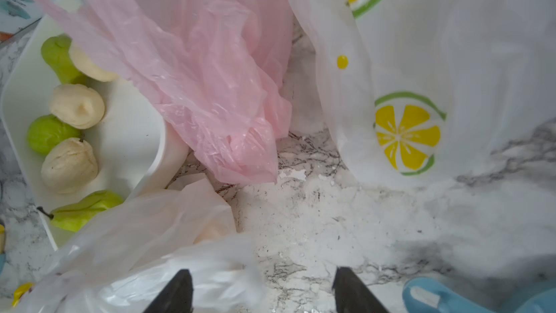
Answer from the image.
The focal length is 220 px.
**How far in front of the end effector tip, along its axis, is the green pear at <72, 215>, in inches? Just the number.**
6.6

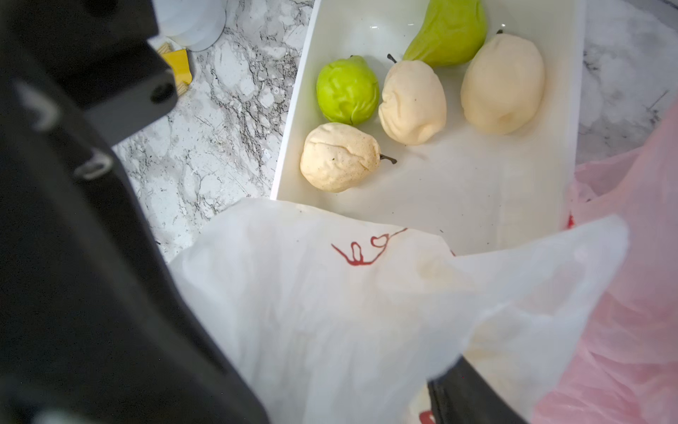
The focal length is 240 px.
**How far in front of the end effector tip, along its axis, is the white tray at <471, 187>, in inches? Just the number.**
7.1

